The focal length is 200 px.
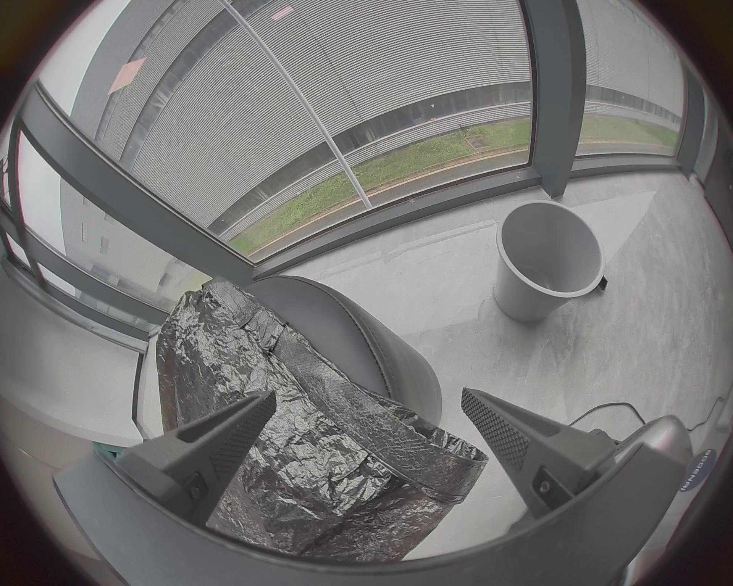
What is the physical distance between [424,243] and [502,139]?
1.568 ft

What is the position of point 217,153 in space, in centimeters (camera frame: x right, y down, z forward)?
(-46.7, -44.0, 44.3)

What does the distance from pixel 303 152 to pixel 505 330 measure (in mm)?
784

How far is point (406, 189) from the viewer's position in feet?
2.23

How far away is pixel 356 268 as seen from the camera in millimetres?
746

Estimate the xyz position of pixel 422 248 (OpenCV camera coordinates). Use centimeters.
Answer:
(19.4, -15.7, 66.7)

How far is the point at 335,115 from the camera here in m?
0.43

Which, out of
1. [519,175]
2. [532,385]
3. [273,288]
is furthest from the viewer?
[519,175]

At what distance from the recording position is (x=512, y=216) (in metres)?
0.34

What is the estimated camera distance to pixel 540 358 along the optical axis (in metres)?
0.39

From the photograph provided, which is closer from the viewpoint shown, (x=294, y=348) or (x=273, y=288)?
(x=294, y=348)

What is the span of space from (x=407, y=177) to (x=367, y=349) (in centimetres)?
69.0

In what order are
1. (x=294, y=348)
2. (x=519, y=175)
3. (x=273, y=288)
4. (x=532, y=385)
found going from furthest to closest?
(x=519, y=175), (x=532, y=385), (x=273, y=288), (x=294, y=348)

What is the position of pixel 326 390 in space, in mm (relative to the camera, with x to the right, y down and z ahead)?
(-25, 61, 114)

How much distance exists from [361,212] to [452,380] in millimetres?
667

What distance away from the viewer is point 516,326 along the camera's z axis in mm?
450

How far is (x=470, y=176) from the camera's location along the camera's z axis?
24.45 inches

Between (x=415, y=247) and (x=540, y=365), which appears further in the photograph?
(x=415, y=247)

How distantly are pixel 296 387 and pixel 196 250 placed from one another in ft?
2.90

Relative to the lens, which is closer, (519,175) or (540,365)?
(540,365)

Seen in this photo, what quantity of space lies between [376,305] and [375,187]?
0.42 meters

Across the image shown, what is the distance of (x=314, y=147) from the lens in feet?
1.67

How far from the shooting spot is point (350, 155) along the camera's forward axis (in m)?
0.55
